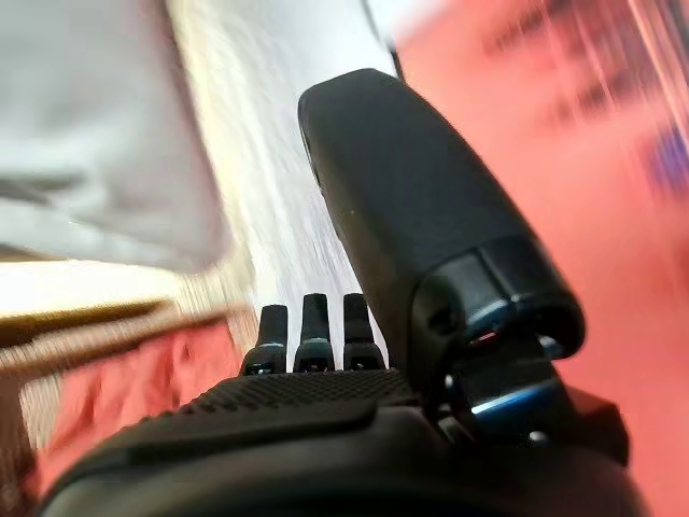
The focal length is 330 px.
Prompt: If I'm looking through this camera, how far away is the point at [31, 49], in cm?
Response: approx. 29.6 cm

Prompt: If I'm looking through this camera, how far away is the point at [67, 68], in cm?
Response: approx. 32.4 cm

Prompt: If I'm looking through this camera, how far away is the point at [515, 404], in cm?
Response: approx. 5.2 cm

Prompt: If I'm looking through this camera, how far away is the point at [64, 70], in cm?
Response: approx. 32.2 cm

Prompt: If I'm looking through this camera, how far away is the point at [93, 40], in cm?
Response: approx. 33.3 cm

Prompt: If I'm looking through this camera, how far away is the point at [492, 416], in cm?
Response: approx. 5.2 cm

